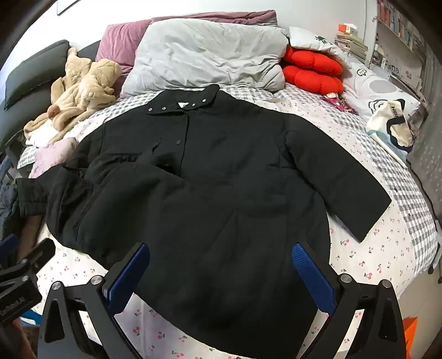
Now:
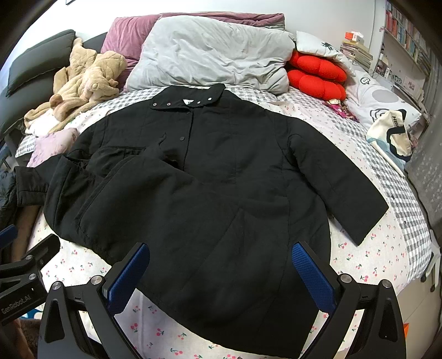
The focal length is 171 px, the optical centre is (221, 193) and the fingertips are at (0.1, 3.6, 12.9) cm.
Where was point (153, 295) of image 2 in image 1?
[149, 299]
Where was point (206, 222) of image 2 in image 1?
[198, 225]
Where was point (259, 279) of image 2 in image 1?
[255, 281]
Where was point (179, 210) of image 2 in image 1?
[171, 215]
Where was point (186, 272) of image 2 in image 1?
[179, 277]
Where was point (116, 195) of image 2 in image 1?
[109, 202]
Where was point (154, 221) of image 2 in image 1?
[147, 226]
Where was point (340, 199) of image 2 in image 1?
[340, 195]
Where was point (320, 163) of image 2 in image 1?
[318, 158]
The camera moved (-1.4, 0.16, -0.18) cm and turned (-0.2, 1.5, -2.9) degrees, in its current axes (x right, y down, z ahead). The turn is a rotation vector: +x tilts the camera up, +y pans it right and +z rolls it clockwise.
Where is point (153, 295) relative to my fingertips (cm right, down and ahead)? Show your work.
In image 1: (149, 299)
Lens distortion: too large to triangulate
Depth by eye: about 13.8 cm
Right of the camera: about -6.8 cm
Down from the camera: about 10.2 cm
Offset = (right, down, depth) - fingertips = (-6.8, 10.2, 13.8) - (0.1, 3.6, 12.9) = (-6.9, 6.6, 0.9) cm
Would the fingertips close on that exact spot? no
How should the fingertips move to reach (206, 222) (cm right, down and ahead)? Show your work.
In image 1: (198, 225)
Lens distortion: small
Without the rotation = (198, 225) rotated by (0.2, -1.5, 2.9) degrees = (192, 223)
Shift in x = 192 - 206 = -14 px
Pixels from centre = 192 - 221 = -29 px
Depth = (focal length * move right - pixels from centre * move ahead) / shift = (171 * (-1.4) - (-29) * (-0.18)) / (-14) = (-239.4 - 5.22) / (-14) = -244.62 / (-14) = 17.5 cm
Right of the camera = (x - centre x) * depth / focal length = (206 - 221) * 17.5 / 171 = -1.5 cm
Down from the camera = (y - centre y) * depth / focal length = (222 - 193) * 17.5 / 171 = 3.0 cm
Offset = (right, down, depth) - fingertips = (-1.5, 3.0, 17.5) - (0.1, 3.6, 12.9) = (-1.6, -0.6, 4.6) cm
Would the fingertips close on that exact spot? no
